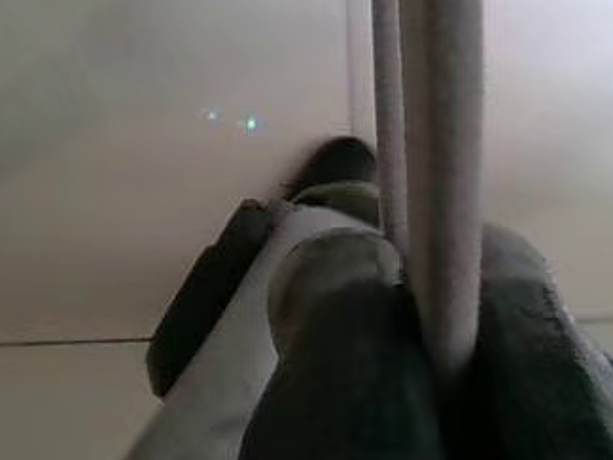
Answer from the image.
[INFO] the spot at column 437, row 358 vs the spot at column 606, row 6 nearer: spot at column 437, row 358
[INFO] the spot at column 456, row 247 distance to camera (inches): 2.5
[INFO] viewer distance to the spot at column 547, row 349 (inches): 2.5
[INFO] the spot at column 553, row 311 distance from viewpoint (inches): 2.7
